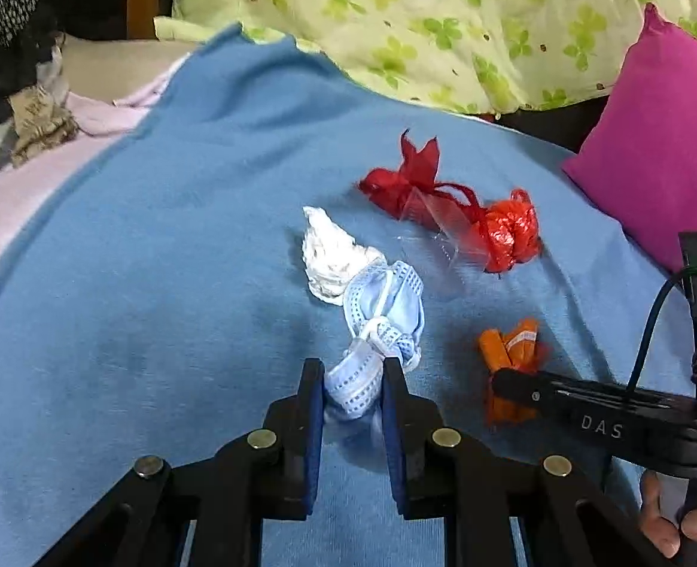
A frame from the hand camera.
Who's farther from the camera here, the spot at pixel [298, 161] or the spot at pixel [280, 472]? Return JSON. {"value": "spot at pixel [298, 161]"}
Give an estimate of the distance between the spot at pixel [298, 161] and the spot at pixel [514, 350]. Report lengths in mm. Return JSON. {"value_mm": 296}
What distance separates the spot at pixel [328, 389] from the camera (mm)? Return JSON. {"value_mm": 117}
Tell me the distance between the spot at pixel [328, 389] and the spot at pixel [207, 105]. Report lengths in mm. Return JSON. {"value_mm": 486}
Estimate the distance between the camera and the spot at pixel [400, 221]. Report lengths in mm. Return JSON. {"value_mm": 343}
Between the spot at pixel [450, 490] and the spot at pixel [400, 221], how far is it (mm)? Return JSON. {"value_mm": 297}
I'd like the distance from the camera to the spot at pixel [207, 105]. Report lengths in mm. Return JSON. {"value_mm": 455}
